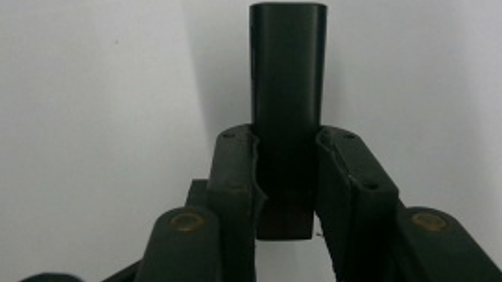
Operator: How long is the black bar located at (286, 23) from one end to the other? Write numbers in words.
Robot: five centimetres
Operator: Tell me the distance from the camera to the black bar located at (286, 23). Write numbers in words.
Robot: eight centimetres
